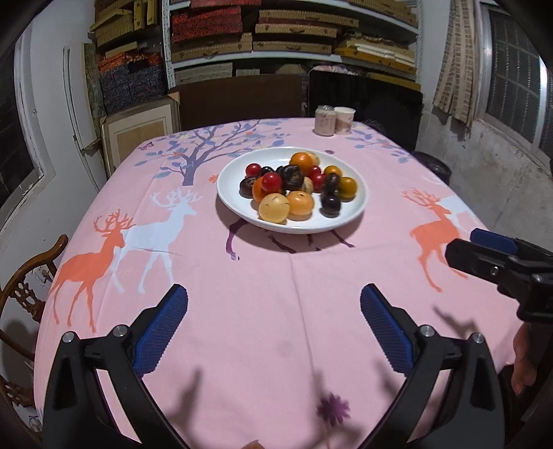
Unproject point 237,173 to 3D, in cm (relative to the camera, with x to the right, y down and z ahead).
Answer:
(-6.8, -10.3, 39.3)

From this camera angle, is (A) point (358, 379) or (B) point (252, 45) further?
(B) point (252, 45)

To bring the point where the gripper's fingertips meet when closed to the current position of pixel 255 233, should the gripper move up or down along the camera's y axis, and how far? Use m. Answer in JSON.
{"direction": "up", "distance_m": 0.026}

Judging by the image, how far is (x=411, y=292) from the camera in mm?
228

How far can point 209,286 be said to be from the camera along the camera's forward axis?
9.54 inches

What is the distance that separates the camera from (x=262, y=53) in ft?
3.397

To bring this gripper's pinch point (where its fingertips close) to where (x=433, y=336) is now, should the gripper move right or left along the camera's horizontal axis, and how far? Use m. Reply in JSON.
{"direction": "right", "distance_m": 0.062}

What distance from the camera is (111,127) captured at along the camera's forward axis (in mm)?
1067

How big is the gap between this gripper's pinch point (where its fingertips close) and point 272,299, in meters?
0.112

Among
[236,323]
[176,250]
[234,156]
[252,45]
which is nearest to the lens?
[236,323]

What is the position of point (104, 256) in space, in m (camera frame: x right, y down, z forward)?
(-0.266, 0.046, 0.256)

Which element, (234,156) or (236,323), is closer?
(236,323)

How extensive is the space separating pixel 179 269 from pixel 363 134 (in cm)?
68.5

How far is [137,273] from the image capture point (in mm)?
244

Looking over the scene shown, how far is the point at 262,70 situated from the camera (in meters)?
1.175

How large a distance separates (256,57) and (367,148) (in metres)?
1.088

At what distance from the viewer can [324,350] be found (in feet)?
0.610

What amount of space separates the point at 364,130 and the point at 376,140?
0.098m

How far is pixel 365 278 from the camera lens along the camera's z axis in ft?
0.817

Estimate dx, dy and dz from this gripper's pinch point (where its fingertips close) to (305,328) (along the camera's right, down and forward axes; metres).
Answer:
(0.034, 0.072, 0.075)

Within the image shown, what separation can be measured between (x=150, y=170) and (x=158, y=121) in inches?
39.55

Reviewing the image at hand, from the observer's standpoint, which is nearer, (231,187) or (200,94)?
(231,187)

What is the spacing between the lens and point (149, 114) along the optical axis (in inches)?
43.37

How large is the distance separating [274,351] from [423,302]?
0.650 ft

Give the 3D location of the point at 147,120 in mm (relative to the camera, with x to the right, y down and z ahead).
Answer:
(-854, -724, 1117)

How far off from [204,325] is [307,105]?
1.459 m

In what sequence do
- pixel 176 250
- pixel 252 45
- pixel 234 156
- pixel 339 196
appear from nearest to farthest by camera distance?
pixel 176 250 < pixel 339 196 < pixel 234 156 < pixel 252 45
